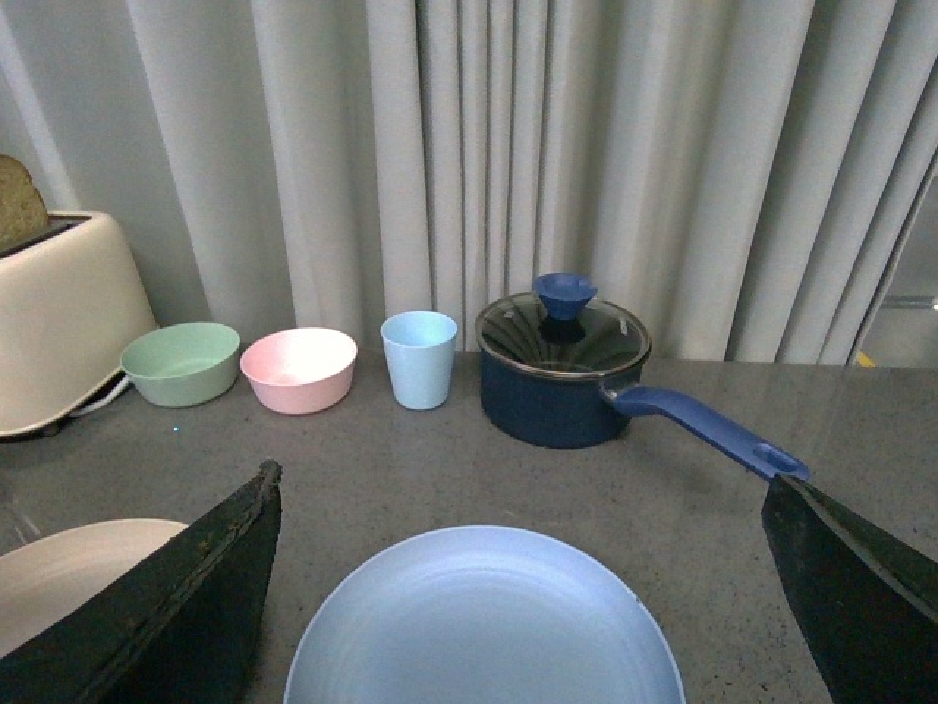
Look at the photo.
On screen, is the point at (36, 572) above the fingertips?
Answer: no
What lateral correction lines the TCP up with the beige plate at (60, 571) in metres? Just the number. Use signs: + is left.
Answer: 0.291
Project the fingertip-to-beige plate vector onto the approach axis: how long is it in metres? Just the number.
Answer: 0.195
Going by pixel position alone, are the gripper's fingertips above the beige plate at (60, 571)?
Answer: yes
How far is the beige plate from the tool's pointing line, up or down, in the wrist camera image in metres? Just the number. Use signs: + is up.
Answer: -0.257
